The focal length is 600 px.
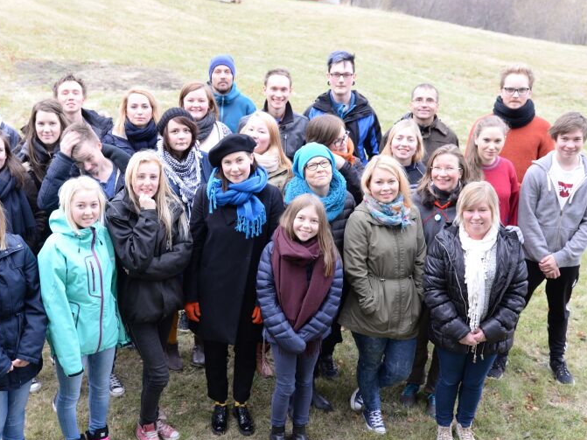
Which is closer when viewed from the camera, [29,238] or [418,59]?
[29,238]

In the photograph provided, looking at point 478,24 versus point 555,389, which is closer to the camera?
point 555,389

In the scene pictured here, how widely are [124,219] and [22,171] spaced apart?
115cm

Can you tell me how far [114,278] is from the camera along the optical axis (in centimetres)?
462

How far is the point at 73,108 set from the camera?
19.0ft

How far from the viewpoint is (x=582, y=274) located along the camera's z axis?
8.81 metres

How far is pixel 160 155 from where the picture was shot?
5365 mm

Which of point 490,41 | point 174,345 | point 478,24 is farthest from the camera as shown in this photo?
point 478,24

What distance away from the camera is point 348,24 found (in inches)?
1133

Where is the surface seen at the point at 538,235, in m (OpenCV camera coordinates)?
(2.28, 0.15, 5.77)

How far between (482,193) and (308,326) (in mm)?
1678

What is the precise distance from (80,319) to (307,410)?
2018mm

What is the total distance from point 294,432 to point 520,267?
7.52ft

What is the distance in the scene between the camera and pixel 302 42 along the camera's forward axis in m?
24.2

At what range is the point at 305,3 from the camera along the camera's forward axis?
36.3 meters

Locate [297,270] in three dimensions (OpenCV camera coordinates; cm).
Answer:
(3, 39, 463)

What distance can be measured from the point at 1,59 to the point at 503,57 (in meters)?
18.0

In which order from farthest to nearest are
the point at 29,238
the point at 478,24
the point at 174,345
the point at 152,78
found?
the point at 478,24, the point at 152,78, the point at 174,345, the point at 29,238

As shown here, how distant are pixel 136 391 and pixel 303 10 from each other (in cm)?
2967

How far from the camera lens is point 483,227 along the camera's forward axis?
4765 millimetres

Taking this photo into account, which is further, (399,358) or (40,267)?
(399,358)

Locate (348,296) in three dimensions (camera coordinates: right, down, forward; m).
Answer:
(0.46, 0.65, 5.09)

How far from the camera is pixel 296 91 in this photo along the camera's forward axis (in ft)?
55.1
